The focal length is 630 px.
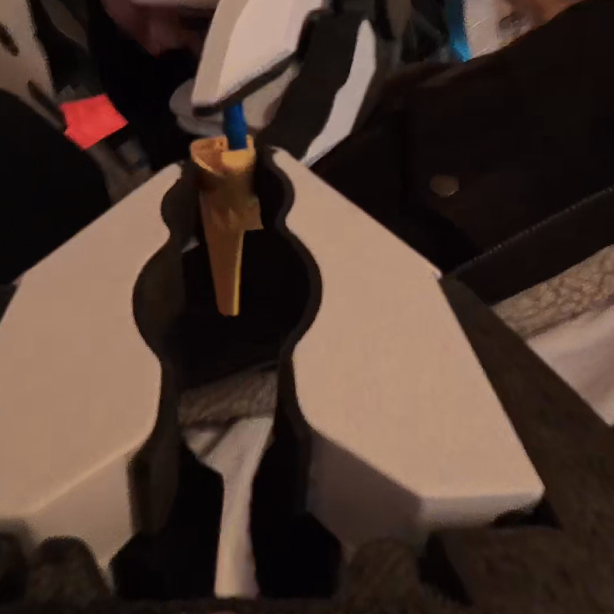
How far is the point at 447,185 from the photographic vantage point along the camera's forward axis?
0.324 meters

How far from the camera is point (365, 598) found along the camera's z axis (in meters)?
0.062

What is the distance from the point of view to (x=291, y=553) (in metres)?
0.286

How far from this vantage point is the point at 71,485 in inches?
2.63

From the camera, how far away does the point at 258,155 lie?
0.130 metres

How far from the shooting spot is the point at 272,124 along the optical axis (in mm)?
169

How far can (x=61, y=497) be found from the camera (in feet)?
0.215

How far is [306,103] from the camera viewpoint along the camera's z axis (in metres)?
0.174
